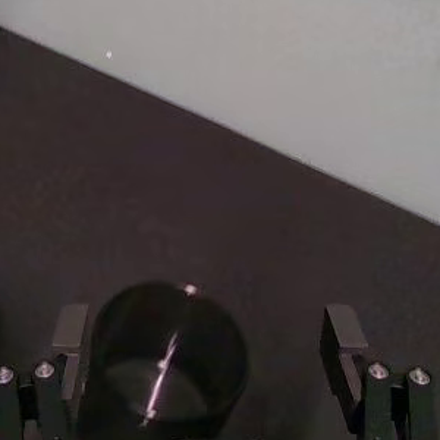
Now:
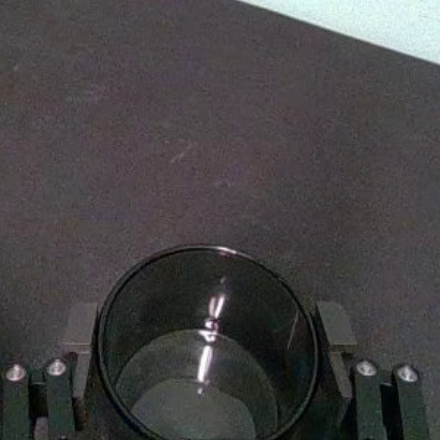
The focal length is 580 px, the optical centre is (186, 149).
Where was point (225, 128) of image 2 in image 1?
[180, 209]
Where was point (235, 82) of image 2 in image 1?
[190, 176]
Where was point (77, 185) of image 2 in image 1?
[60, 239]
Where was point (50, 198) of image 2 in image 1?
[38, 247]
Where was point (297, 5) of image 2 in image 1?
[243, 122]
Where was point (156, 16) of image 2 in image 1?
[130, 116]
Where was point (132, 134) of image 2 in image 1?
[106, 205]
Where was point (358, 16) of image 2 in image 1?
[290, 137]
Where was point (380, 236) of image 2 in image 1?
[294, 303]
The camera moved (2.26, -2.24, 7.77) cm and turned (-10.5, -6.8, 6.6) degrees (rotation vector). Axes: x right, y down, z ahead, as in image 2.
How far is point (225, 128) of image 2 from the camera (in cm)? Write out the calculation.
Same point in image 1: (180, 209)
Lens distortion: small
Without the rotation = (180, 209) rotated by (10.5, 6.8, -6.6) degrees = (250, 99)
Parallax in y = 99 - 128 = -29 px
Pixels from centre = 99 - 149 = -50 px
Depth = (focal length × move down - pixels from centre × move ahead) / parallax = (580 × (-2.24) - (-50) × 7.77) / (-29) = (-1299.2 - (-388.5)) / (-29) = -910.7 / (-29) = 31.4 cm
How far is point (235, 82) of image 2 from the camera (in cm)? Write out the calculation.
Same point in image 1: (190, 176)
Lens distortion: small
Without the rotation = (190, 176) rotated by (10.5, 6.8, -6.6) degrees = (257, 64)
Parallax in x = 257 - 235 = 22 px
Pixels from centre = 257 - 186 = 71 px
Depth = (focal length × move right - pixels from centre × move ahead) / parallax = (580 × 2.26 - 71 × 7.77) / 22 = (1310.8 - 551.67) / 22 = 759.13 / 22 = 34.5 cm
